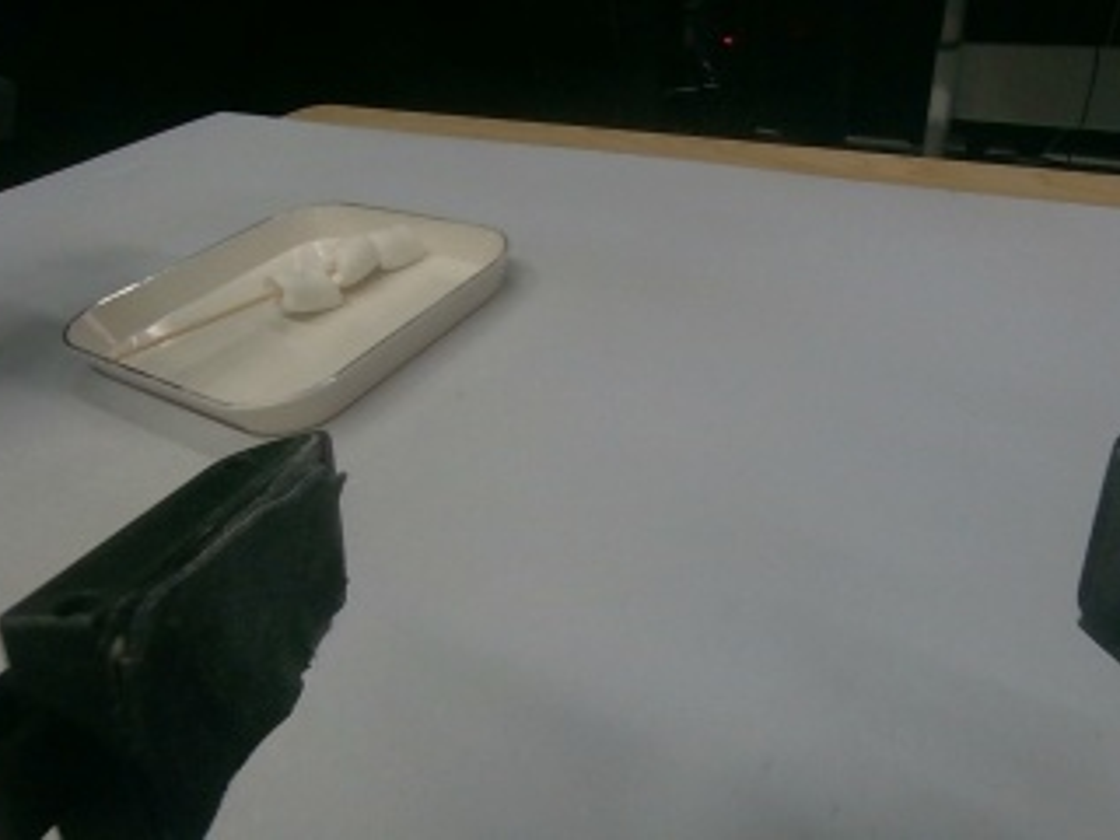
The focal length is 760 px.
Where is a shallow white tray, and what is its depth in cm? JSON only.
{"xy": [271, 372], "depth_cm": 30.5}
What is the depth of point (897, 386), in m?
0.265
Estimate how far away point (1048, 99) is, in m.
1.488
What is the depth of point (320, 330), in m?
0.330
